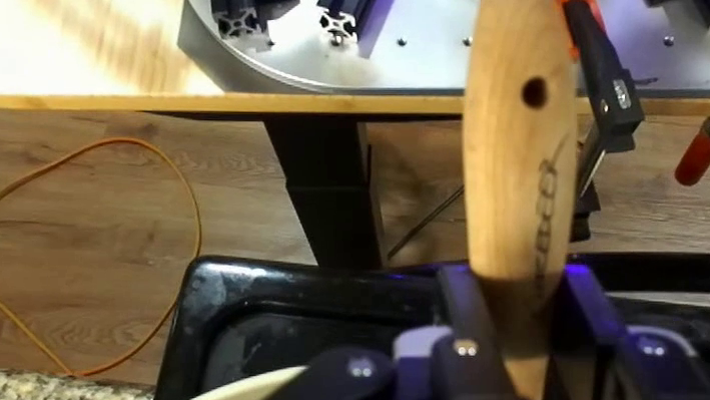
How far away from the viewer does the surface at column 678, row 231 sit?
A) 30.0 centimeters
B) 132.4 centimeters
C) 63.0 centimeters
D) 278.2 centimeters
B) 132.4 centimeters
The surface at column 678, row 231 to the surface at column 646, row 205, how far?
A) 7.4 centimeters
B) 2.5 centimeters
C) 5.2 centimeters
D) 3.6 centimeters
A) 7.4 centimeters
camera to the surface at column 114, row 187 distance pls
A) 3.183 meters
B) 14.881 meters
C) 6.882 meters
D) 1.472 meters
D) 1.472 meters
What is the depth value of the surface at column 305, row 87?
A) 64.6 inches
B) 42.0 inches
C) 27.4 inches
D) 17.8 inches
D) 17.8 inches
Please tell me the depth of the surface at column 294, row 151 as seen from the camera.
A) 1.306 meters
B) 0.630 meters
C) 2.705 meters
B) 0.630 meters
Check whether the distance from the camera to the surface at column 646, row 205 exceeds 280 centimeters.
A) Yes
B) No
B) No
